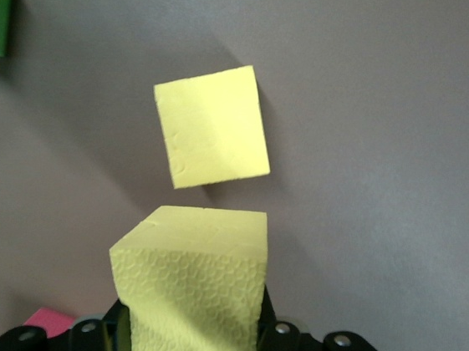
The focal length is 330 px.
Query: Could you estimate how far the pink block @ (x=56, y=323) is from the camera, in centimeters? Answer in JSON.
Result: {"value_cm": 29.6}
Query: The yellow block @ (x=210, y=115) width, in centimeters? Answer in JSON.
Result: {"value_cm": 5.8}
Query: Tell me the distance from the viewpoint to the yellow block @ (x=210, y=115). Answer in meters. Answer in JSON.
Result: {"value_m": 0.188}
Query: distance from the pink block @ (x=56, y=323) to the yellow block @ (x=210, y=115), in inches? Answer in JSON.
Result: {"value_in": 9.7}
